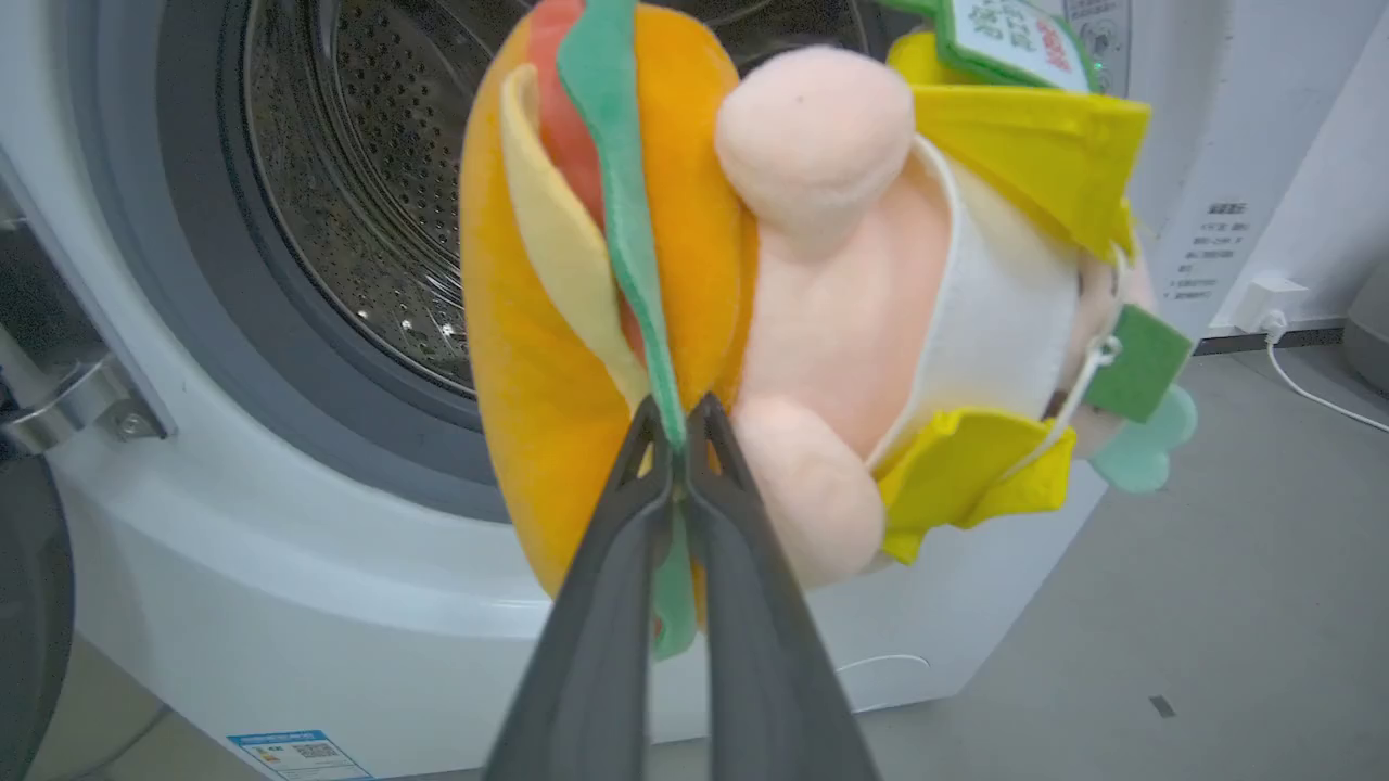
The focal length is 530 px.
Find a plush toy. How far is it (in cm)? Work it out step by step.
Position in the image: (822, 240)
Opposite edges: (821, 47), (833, 582)
Apparent size = √((833 - 821)² + (582 - 47)²) = 535 px
Real size ≈ 9.6 cm
Depth = focal length × real size / apparent size = 530 × 9.6 / 535 = 9.5 cm
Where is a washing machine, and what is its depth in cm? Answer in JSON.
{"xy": [247, 486], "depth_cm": 25.3}
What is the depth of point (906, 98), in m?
0.09
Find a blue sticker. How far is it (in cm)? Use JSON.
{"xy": [301, 755], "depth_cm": 38.8}
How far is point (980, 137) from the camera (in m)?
0.09
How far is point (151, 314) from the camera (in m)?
0.20
